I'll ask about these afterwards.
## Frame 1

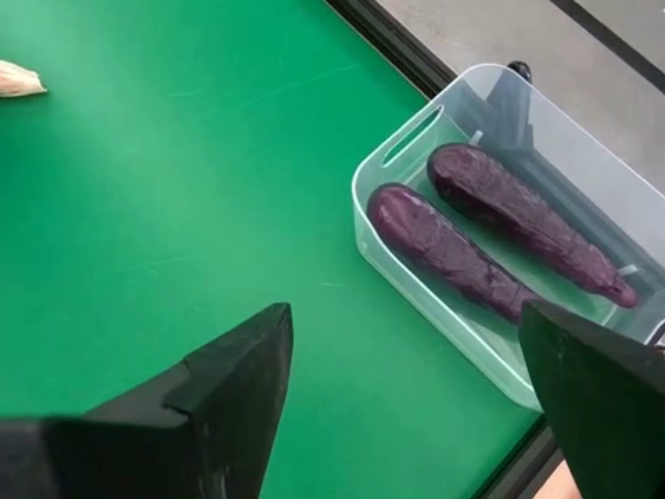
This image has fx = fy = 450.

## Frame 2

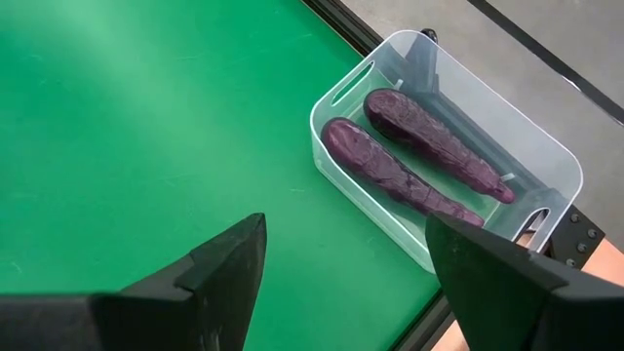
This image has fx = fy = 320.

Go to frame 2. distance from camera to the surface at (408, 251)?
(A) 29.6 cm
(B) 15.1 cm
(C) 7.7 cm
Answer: (A) 29.6 cm
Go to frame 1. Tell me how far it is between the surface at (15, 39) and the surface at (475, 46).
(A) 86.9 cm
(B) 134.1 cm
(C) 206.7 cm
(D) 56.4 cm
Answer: (B) 134.1 cm
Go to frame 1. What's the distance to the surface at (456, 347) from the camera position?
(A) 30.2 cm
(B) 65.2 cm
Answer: (A) 30.2 cm
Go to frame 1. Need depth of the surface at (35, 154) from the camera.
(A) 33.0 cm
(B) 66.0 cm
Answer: (A) 33.0 cm
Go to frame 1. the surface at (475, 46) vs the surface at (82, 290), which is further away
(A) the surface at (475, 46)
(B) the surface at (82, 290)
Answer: (A) the surface at (475, 46)
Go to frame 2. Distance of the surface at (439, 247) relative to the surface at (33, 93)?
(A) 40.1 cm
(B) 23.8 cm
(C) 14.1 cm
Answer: (A) 40.1 cm
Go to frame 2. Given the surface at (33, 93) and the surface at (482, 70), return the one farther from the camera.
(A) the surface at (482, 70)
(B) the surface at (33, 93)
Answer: (A) the surface at (482, 70)
